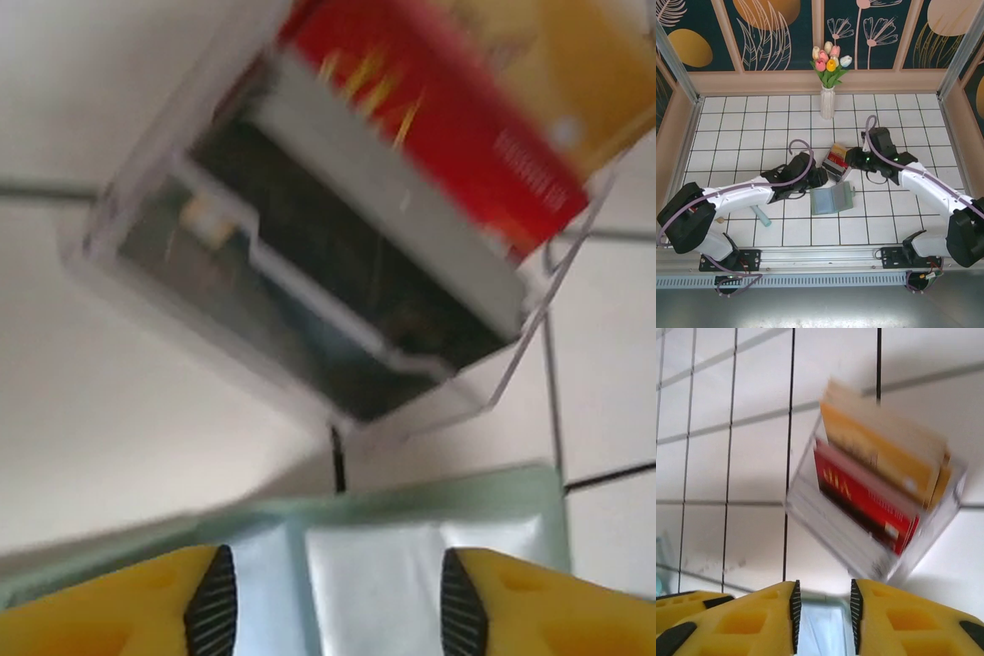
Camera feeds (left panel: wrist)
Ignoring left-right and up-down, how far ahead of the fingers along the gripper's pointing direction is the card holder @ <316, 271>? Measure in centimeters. roughly 7.4 cm
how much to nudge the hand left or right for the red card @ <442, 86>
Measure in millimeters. 25 mm right
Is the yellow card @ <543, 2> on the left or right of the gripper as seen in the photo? right
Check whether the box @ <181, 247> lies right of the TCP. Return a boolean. false
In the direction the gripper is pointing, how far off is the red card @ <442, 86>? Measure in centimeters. roughly 10.0 cm
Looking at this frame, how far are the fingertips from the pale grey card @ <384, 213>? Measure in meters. roughly 0.079 m
